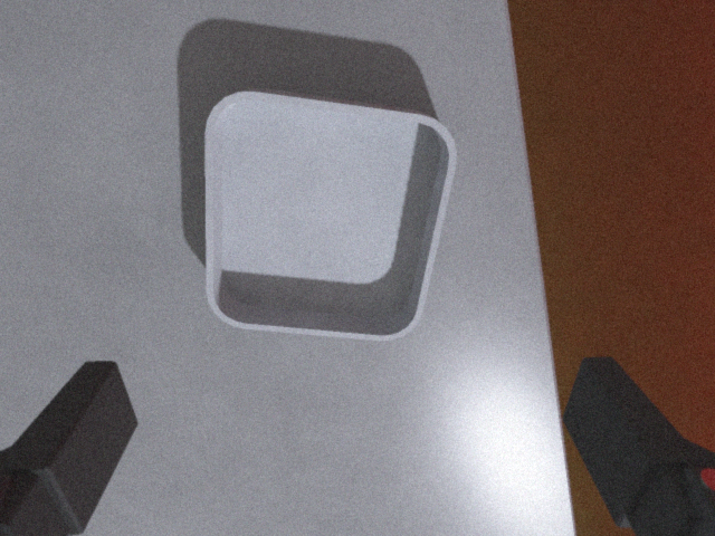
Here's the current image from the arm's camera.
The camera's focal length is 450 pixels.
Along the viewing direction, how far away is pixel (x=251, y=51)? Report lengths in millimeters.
roughly 171 mm

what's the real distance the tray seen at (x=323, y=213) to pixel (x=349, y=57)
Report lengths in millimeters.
roughly 63 mm

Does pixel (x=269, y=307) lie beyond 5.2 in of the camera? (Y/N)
Y

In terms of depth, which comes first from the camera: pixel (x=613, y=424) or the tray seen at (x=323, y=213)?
pixel (x=613, y=424)

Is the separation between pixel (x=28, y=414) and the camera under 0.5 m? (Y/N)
Y

